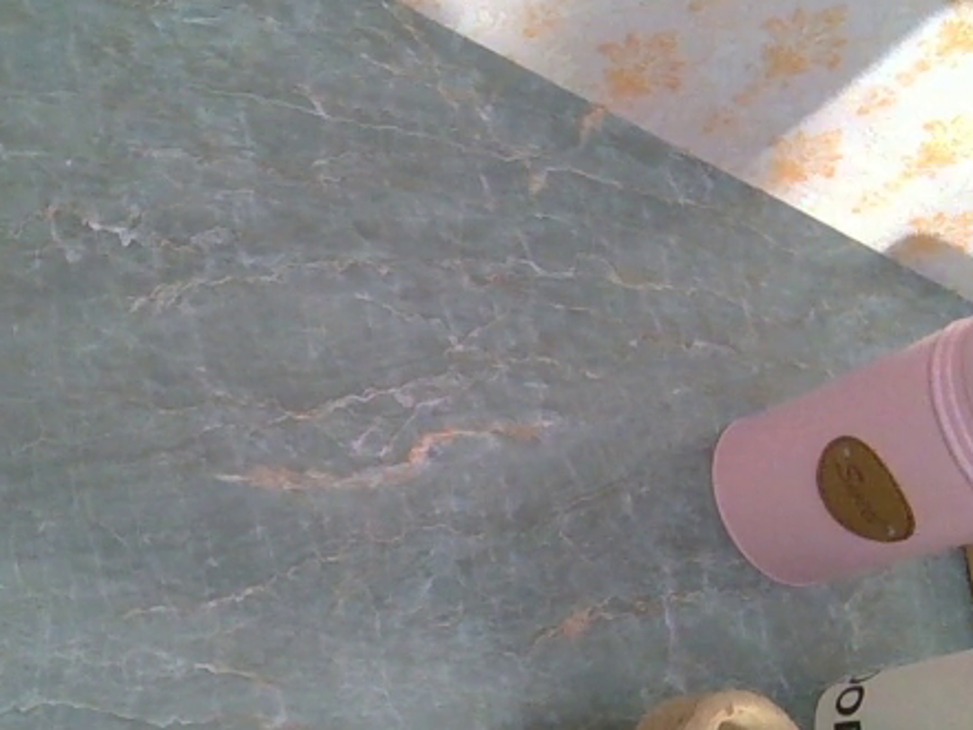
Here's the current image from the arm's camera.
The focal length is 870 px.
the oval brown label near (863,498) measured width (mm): 36
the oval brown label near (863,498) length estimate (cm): 5.6
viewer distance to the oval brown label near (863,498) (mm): 422
